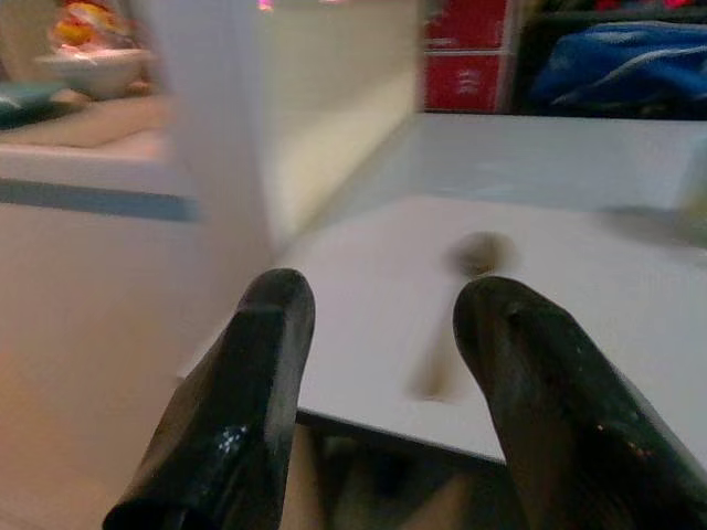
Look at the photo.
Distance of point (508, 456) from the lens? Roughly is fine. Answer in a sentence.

The range from the camera to point (508, 456) is 8 centimeters.

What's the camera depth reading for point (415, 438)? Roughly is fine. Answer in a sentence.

Point (415, 438) has a depth from the camera of 20 centimeters.

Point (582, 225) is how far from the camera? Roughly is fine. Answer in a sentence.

The distance between the lens and point (582, 225) is 36 centimeters.

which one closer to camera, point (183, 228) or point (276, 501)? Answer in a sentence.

Weighing point (183, 228) against point (276, 501) for camera distance, the nearer is point (276, 501).

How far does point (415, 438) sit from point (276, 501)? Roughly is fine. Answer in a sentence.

A straight line from point (276, 501) to point (415, 438) would be 14 centimeters long.

